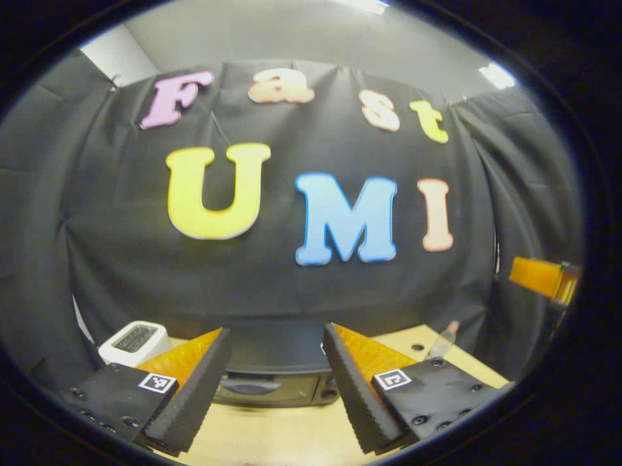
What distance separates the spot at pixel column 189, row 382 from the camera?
Roughly 58 millimetres.

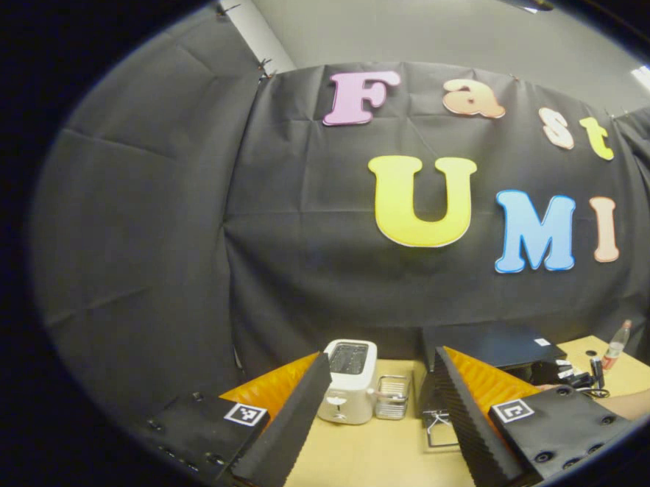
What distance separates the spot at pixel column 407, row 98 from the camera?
Roughly 679 millimetres.

